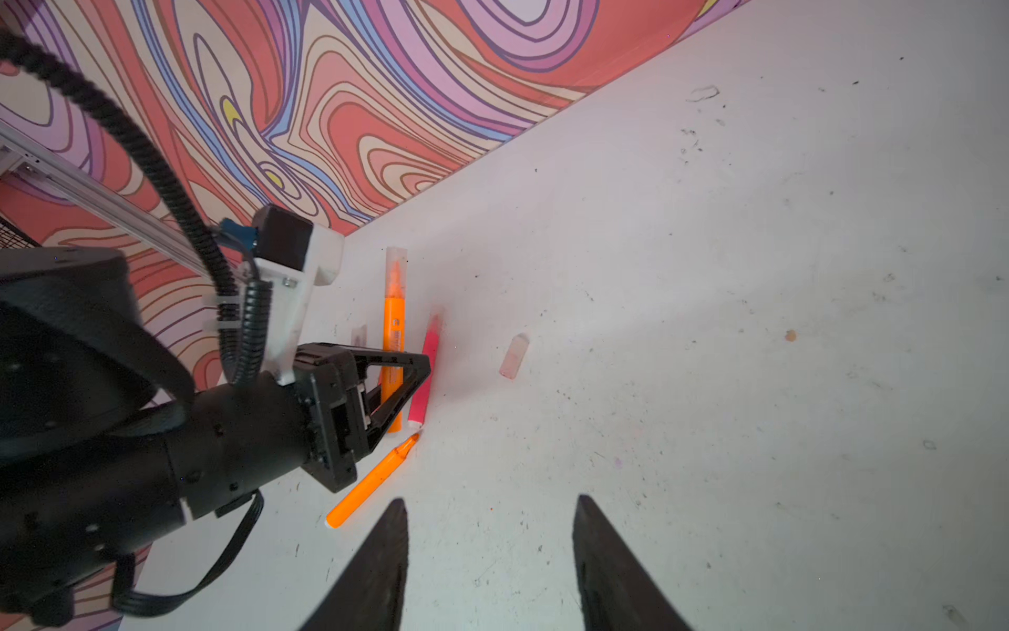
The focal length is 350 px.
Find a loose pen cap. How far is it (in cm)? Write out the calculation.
Location: (514, 356)
Edge pixels: (506, 377), (523, 333)
Span in pixels = √((523 − 506)² + (377 − 333)²) = 47 px
True span ≈ 4.3 cm
Distance = focal length × true span / span in pixels = 350 × 4.3 / 47 = 32.0 cm
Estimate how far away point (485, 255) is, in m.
0.430
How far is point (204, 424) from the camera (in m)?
0.176
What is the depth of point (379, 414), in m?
0.244
